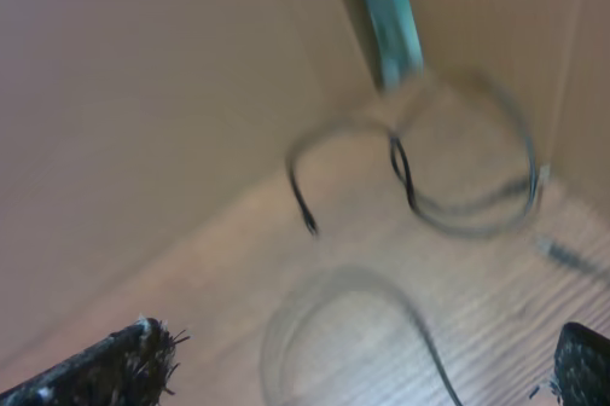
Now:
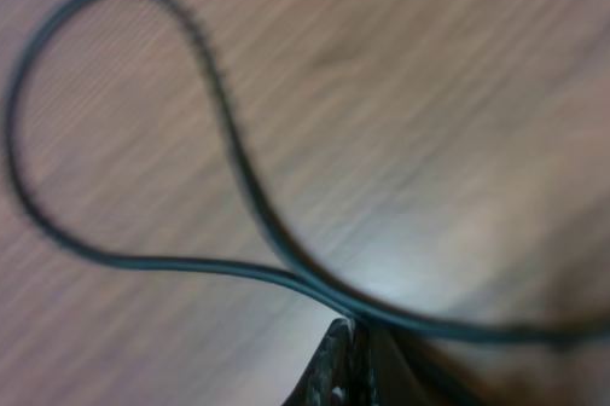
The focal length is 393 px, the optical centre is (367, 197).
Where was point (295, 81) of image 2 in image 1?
[503, 319]
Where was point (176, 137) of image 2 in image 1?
[451, 328]
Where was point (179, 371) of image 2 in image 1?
out of view
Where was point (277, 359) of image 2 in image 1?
out of view
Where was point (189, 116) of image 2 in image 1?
[456, 321]
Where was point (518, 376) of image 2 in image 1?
out of view
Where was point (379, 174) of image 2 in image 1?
[537, 365]
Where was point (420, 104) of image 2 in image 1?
[553, 342]
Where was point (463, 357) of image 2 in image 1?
out of view
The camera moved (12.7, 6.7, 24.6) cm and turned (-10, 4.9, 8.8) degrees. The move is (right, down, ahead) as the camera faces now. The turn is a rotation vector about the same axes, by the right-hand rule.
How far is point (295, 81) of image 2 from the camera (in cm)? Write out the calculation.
Same point in image 1: (503, 319)
Lens distortion: small
With the camera's turn undone = (503, 319) rotated by (10, -4.9, -8.8) degrees = (473, 227)
Shift in x = 473 - 295 = 178 px
Pixels from centre = 473 - 367 = 106 px
Depth = (focal length × move right - pixels from centre × move ahead) / shift = (393 × 12.7 - 106 × 24.6) / 178 = (4991.1 - 2607.6) / 178 = 2383.5 / 178 = 13.4 cm
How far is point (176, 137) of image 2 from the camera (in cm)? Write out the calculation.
Same point in image 1: (451, 328)
Lens distortion: small
With the camera's turn undone = (451, 328) rotated by (10, -4.9, -8.8) degrees = (427, 243)
Shift in x = 427 - 176 = 251 px
Pixels from centre = 427 - 367 = 60 px
Depth = (focal length × move right - pixels from centre × move ahead) / shift = (393 × 12.7 - 60 × 24.6) / 251 = (4991.1 - 1476) / 251 = 3515.1 / 251 = 14.0 cm
